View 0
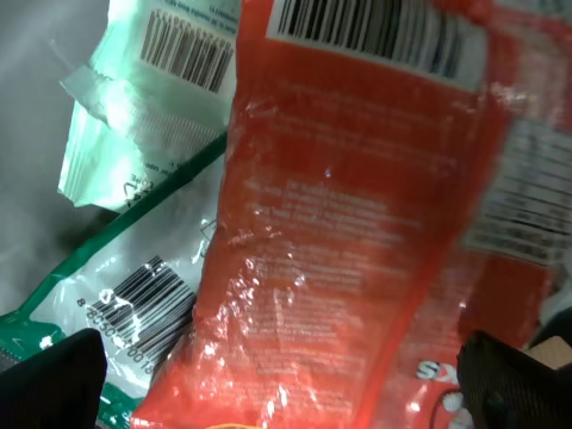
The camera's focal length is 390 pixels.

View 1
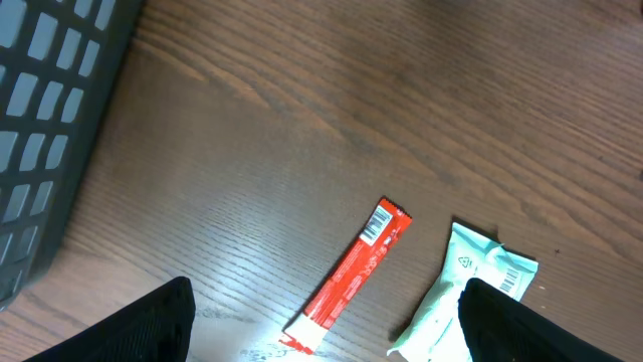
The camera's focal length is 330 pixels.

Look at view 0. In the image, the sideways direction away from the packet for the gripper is right.
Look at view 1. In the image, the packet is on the right.
